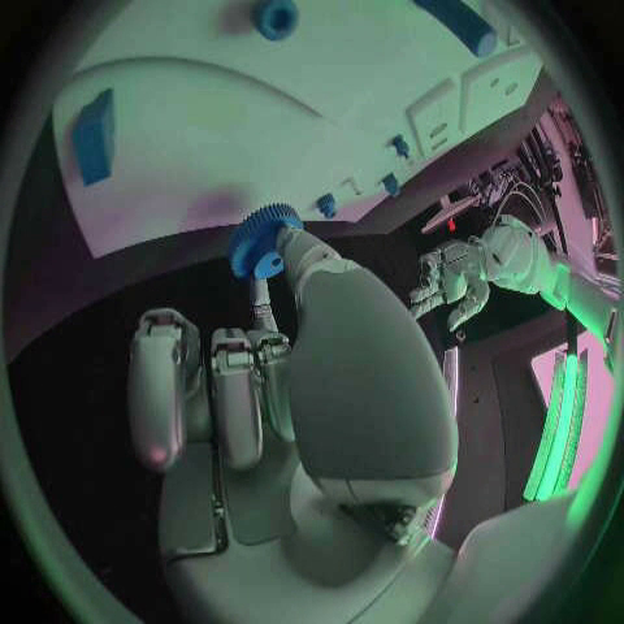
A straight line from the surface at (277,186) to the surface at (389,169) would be 16.2 centimeters long.
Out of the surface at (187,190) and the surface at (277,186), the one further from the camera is the surface at (277,186).
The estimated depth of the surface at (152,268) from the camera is 13.5 centimeters.
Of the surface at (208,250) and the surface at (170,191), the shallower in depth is the surface at (170,191).
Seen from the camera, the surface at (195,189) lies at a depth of 9.5 centimeters.
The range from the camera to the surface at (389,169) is 19.4 centimeters.
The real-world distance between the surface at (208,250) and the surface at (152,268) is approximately 6.4 centimeters.
